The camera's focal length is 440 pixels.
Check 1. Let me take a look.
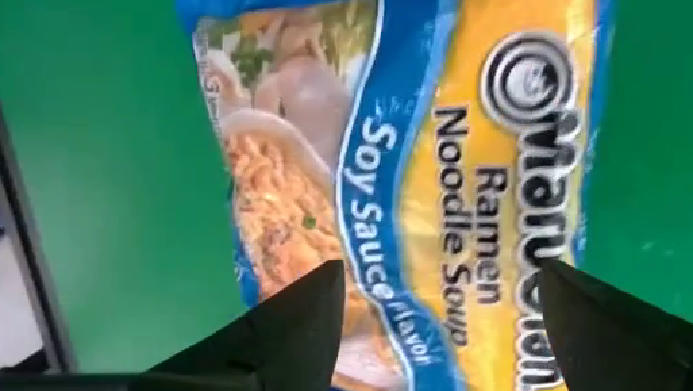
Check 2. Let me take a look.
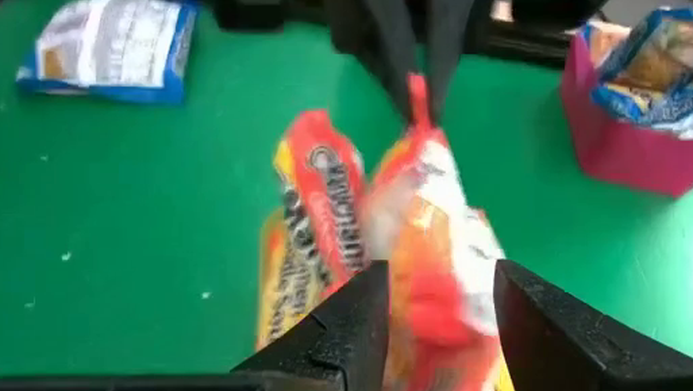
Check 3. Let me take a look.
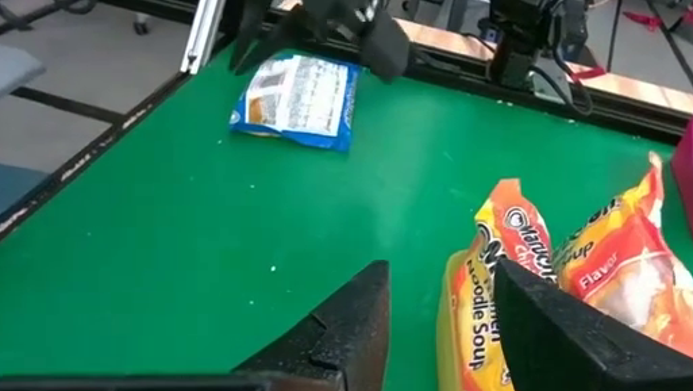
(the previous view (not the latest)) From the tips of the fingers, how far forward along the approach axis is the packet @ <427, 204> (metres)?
Around 0.014 meters forward.
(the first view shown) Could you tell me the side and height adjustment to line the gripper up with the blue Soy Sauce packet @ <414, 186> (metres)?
Slide 0.010 meters left and 0.019 meters up.
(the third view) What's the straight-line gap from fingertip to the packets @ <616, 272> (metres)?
My estimate: 0.115 meters.
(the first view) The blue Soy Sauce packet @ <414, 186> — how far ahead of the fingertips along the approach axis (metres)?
About 0.018 meters.
